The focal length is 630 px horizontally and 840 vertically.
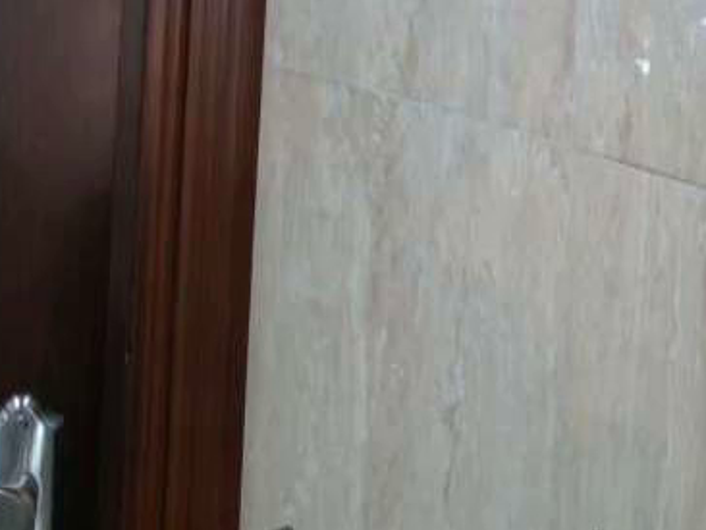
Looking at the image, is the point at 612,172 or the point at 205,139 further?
the point at 612,172

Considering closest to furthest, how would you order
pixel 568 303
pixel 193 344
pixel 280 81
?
pixel 193 344 → pixel 280 81 → pixel 568 303

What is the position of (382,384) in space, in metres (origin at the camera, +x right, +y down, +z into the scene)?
(0.020, 0.058, 0.400)

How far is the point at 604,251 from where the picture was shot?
46.6 centimetres

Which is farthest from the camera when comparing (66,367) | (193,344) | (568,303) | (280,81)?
(568,303)

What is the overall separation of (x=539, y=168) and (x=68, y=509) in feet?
1.20

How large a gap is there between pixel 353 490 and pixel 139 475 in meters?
0.13

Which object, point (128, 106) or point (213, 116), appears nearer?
point (213, 116)

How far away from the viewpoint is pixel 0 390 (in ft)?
1.33

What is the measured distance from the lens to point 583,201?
0.46m

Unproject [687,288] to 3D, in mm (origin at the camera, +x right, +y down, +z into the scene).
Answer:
(280, 14, 498)

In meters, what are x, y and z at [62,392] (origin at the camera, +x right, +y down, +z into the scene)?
(-0.185, 0.062, 0.416)

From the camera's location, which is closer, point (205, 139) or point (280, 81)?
point (205, 139)

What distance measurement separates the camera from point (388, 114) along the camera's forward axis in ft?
1.34

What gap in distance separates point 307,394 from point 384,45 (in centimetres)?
17.2

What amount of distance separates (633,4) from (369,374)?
0.31 m

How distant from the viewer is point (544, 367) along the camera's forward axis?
443mm

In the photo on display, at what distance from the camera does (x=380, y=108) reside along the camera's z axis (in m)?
0.41

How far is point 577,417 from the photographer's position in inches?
17.82

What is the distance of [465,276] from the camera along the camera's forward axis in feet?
1.39

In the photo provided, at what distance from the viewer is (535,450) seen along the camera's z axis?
1.438 feet

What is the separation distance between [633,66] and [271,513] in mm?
371

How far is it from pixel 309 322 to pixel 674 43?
35.1 centimetres
